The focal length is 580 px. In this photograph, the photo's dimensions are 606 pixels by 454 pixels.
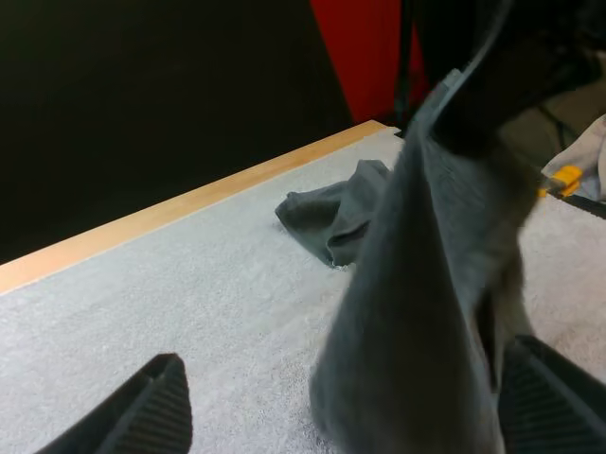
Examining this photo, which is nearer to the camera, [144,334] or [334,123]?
[144,334]

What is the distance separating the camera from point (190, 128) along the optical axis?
33.82 inches

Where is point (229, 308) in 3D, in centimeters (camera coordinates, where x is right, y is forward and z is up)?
(-8.5, 57.4, -7.1)

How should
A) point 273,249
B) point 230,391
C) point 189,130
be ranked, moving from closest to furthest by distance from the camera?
point 230,391
point 273,249
point 189,130

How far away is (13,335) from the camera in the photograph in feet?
1.748

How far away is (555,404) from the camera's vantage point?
82 millimetres

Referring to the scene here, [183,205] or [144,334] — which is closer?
[144,334]

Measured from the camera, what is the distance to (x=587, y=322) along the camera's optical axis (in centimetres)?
59.5

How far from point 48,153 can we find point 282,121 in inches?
14.94

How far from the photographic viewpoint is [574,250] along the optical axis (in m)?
0.707

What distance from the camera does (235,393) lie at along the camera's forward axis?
0.486 m

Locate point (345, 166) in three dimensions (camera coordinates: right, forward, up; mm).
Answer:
(43, 838, 103)

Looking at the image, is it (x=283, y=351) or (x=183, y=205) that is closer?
(x=283, y=351)

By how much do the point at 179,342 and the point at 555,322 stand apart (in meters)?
0.377

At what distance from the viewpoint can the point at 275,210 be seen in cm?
73.4

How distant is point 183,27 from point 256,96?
0.519 feet

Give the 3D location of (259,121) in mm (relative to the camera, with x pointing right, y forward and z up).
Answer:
(-90, 941, 189)

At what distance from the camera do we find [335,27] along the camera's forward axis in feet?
3.266

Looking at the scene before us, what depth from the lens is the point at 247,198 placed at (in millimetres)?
757

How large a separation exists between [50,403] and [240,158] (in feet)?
1.785

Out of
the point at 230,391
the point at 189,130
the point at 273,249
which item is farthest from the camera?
the point at 189,130

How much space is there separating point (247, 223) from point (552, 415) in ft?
2.093

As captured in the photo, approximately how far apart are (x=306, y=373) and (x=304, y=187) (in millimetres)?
332
